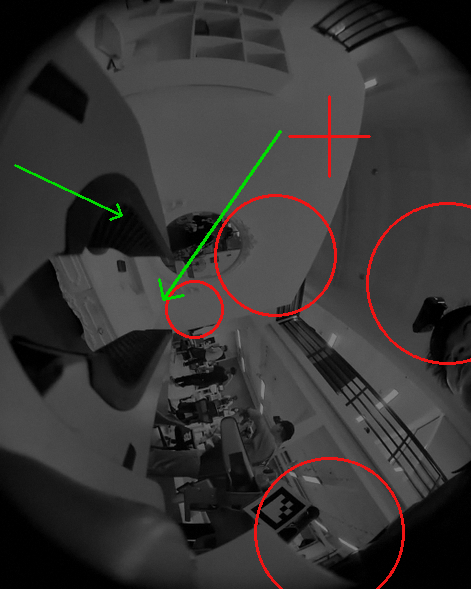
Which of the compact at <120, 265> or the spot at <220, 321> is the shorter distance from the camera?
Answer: the compact at <120, 265>
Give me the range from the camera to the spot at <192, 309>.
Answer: about 114.1 centimeters
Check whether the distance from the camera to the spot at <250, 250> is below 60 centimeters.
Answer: no
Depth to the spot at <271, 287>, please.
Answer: about 132.8 centimeters
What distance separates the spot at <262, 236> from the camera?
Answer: about 103.8 centimeters
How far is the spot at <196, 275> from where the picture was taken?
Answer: about 104.6 centimeters
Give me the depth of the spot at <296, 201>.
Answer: about 97.9 centimeters
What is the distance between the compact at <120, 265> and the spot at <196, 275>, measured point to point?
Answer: about 52.9 centimeters
